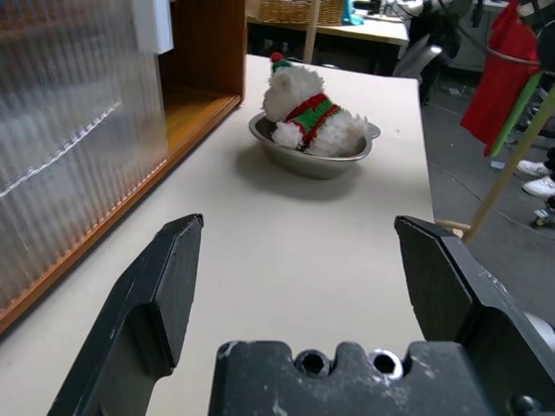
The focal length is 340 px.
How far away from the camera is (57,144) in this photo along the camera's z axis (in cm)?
22.4

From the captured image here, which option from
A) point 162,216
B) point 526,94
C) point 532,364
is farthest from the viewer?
point 526,94

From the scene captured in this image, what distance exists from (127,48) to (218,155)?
0.171m

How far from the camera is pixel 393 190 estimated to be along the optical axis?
15.01 inches

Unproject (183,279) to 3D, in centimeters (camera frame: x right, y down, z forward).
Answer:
(-2.4, 1.8, 8.7)

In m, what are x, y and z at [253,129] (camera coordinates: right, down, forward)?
(-0.029, -0.093, 0.399)

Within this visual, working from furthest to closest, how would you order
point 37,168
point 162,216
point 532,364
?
point 162,216, point 37,168, point 532,364

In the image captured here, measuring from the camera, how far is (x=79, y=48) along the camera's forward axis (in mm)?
221

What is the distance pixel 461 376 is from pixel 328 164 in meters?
0.315

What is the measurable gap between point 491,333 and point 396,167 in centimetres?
37.7

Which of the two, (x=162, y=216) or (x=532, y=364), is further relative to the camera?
(x=162, y=216)

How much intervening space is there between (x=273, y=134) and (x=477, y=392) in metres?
0.334

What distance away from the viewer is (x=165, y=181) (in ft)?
1.181

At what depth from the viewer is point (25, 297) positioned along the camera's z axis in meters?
0.223

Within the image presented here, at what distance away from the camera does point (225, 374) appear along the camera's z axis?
57mm

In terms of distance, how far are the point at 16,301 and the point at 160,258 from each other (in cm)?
21.0

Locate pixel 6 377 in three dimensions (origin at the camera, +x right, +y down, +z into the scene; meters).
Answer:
(-0.158, 0.098, 0.195)

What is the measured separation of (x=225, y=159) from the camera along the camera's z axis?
40.8 cm

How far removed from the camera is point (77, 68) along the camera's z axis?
0.223m

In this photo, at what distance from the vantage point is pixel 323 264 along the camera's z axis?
0.284 m

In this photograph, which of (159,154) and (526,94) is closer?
(159,154)

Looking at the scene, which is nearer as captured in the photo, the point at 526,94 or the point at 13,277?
the point at 13,277
